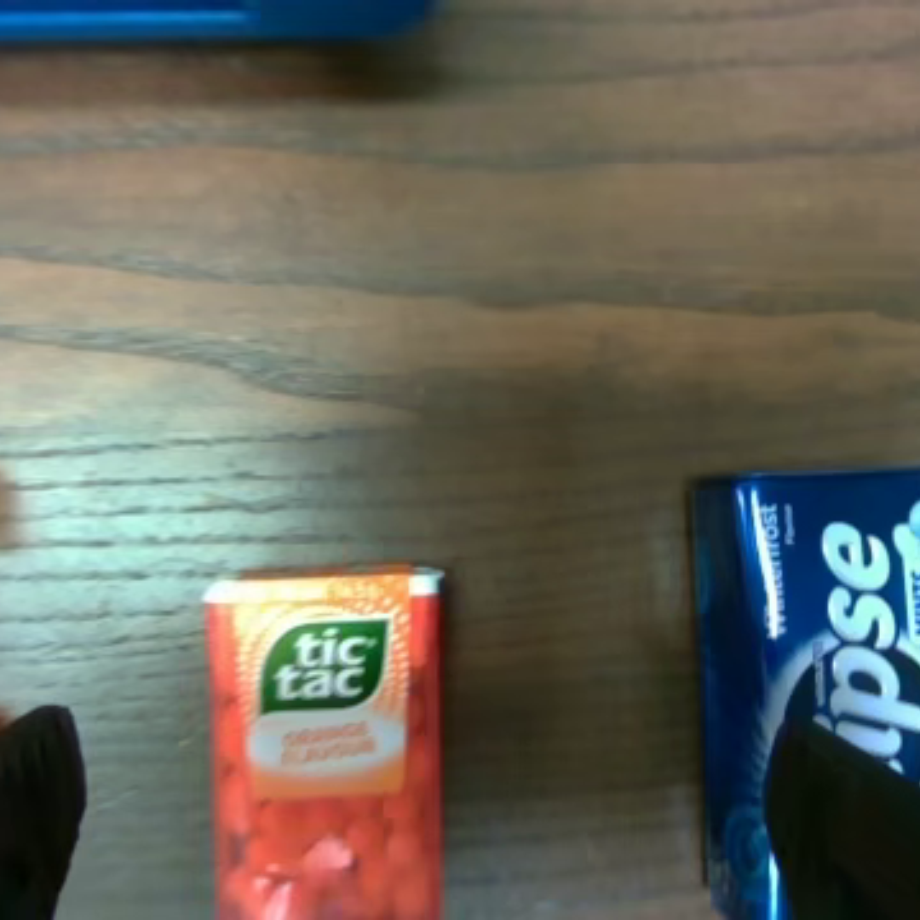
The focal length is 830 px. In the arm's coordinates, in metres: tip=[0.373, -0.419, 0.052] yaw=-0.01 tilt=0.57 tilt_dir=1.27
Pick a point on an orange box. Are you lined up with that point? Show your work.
Orange box: at (325, 640)
Going straight down, the gripper lands at: (384, 705)
Error right in the image ~ -0.009 m
Error up in the image ~ 0.010 m
Image right, in the arm's axes = (cos(yaw), sin(yaw)) = (cos(-0.01), sin(-0.01)) = (1.000, -0.010)
Image up, in the arm's axes = (-sin(yaw), cos(yaw)) = (0.010, 1.000)
Move = error right * image right + error up * image up = -0.009 * (1.000, -0.010) + 0.010 * (0.010, 1.000) = (-0.009, 0.010) m
New position = tip + move = (0.373, -0.419) + (-0.009, 0.010) = (0.364, -0.409) m
Length of the move = sqrt((-0.009)**2 + 0.010**2) = 0.013 m
Lined up (within 0.02 m)? 0.013 < 0.02, so yes
